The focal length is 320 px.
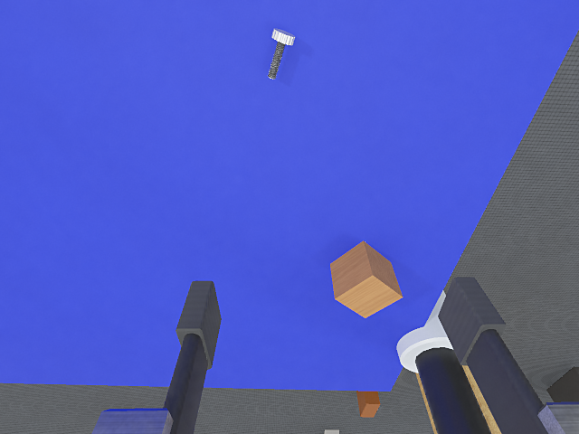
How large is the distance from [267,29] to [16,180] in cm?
24.9

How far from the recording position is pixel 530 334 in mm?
1803

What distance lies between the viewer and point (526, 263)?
1453 millimetres

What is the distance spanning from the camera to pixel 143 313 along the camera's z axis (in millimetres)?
390

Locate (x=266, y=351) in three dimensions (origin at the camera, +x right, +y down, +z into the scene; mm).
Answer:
(-32, 188, 443)

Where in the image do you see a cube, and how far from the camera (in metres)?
(365, 280), 0.284 metres

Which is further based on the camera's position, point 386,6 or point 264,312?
point 264,312

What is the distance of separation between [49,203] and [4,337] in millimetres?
274

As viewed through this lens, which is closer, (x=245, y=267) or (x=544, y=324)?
(x=245, y=267)

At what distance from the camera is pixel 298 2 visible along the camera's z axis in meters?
0.195

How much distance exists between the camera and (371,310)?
31.1 cm

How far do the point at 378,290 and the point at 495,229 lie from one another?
1.297 meters

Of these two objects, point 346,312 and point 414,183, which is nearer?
point 414,183

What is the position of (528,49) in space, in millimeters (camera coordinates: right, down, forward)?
(159, -111, 210)

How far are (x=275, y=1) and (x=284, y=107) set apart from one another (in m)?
0.065

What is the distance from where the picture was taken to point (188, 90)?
8.95 inches

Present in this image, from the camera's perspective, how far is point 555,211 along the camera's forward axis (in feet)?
4.162

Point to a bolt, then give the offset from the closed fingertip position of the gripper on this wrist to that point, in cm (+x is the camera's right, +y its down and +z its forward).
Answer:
[280,50], offset (-2.1, -13.6, 8.9)

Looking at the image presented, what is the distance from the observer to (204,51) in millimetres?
211
